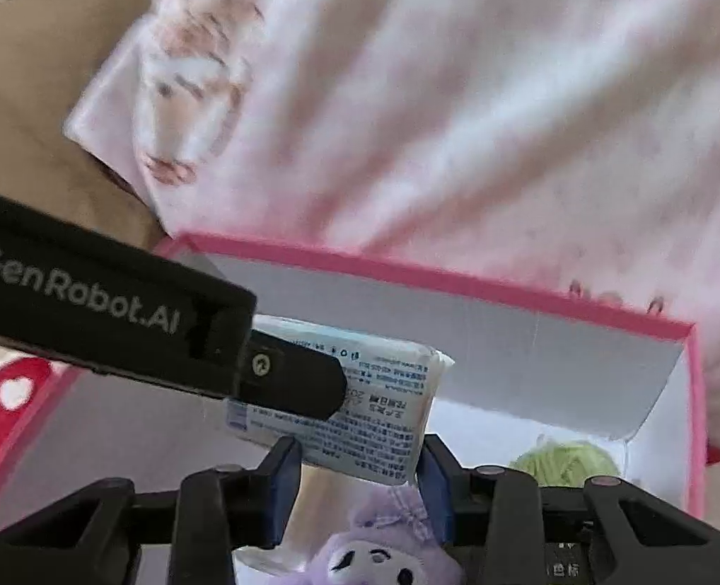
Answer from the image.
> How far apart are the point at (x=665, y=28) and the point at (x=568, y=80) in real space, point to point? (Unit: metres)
0.070m
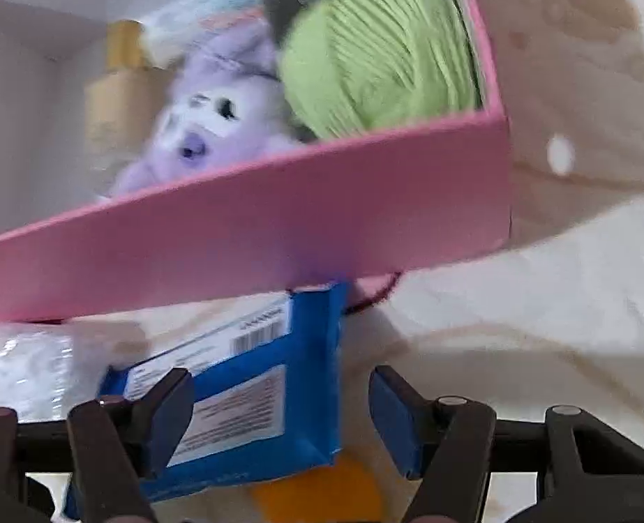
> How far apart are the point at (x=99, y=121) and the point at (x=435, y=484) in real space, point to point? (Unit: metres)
0.259m
